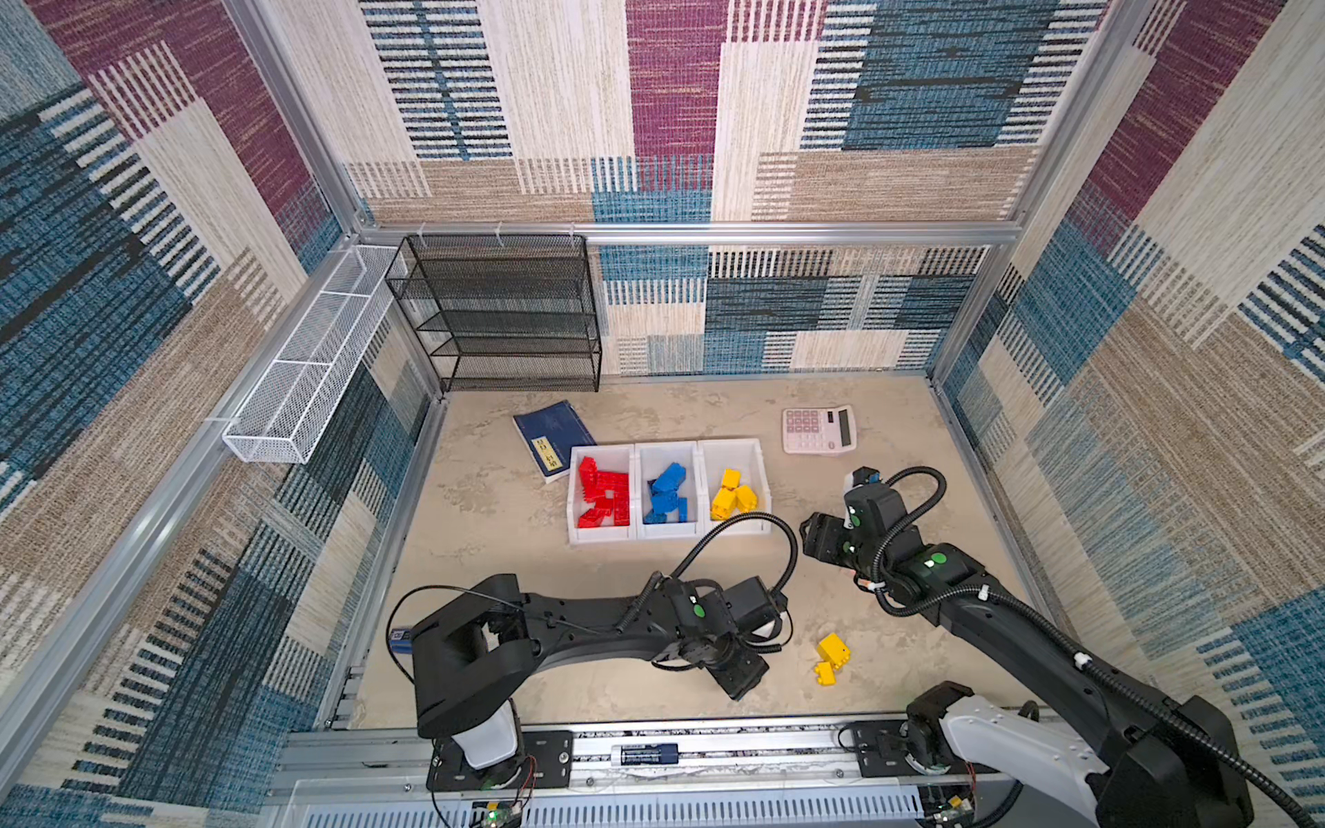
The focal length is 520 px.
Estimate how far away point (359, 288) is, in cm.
90.9
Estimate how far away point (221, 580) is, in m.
0.67
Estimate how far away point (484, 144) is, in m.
0.84
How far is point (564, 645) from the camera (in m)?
0.47
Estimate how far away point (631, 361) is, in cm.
122.7
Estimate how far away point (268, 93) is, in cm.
75.4
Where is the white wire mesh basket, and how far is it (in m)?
(280, 421), 0.710 m
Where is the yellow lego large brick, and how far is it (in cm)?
(837, 653), 81.5 cm
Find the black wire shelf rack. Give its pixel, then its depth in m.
(493, 312), 1.114 m
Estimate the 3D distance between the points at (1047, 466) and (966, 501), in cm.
15.2
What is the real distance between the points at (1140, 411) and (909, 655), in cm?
48.6
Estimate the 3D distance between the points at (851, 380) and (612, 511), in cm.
64.9
